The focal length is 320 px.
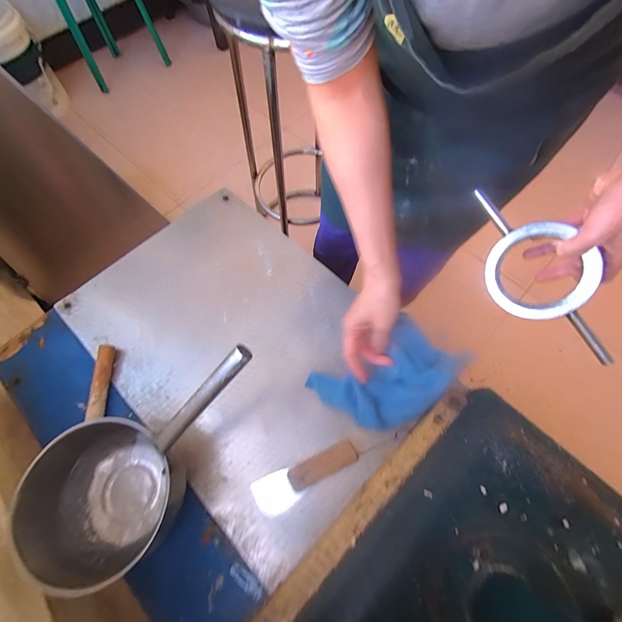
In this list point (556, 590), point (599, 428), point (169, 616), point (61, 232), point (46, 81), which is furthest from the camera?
point (46, 81)

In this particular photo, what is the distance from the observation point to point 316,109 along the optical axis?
1.094 feet

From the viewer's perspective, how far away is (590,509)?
0.37 m

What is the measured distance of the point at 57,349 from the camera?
502 mm

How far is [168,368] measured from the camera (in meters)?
0.48

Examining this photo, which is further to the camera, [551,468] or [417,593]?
[551,468]

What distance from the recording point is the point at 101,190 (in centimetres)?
120.2

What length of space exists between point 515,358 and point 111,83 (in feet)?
6.82

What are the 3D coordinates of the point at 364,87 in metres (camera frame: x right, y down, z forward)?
(0.054, -0.223, 0.324)

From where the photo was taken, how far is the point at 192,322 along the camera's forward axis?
518 millimetres

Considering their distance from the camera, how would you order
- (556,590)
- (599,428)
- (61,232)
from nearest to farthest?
(556,590) → (599,428) → (61,232)

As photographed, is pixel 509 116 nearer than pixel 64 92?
Yes

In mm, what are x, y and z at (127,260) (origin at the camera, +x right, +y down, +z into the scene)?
(-329, -89, 570)

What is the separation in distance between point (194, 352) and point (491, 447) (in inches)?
16.96

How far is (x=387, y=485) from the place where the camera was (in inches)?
15.71

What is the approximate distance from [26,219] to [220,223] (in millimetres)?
974

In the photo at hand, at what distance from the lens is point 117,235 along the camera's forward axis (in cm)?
133.4

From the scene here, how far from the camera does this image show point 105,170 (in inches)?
47.70

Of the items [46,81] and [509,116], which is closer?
[509,116]

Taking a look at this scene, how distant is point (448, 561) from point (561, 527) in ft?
0.44

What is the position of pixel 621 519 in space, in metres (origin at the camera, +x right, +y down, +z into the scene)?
(0.356, 0.240, 0.367)

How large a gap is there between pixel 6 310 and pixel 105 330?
2.046 feet

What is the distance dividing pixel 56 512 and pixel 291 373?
0.33 meters
